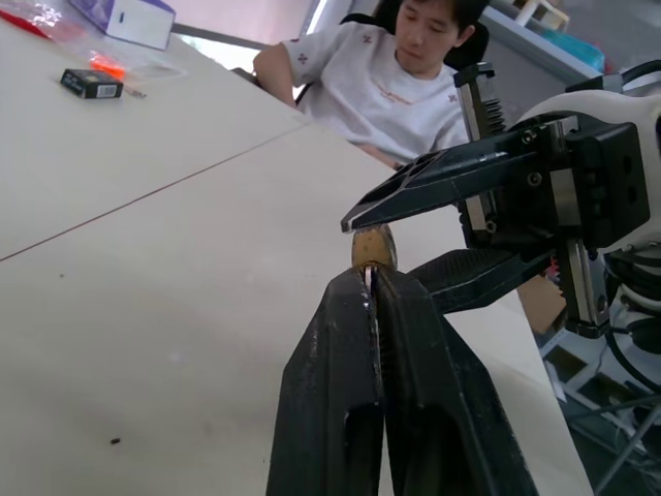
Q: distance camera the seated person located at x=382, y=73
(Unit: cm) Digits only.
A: 94.4
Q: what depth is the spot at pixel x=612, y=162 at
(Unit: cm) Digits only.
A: 12.3
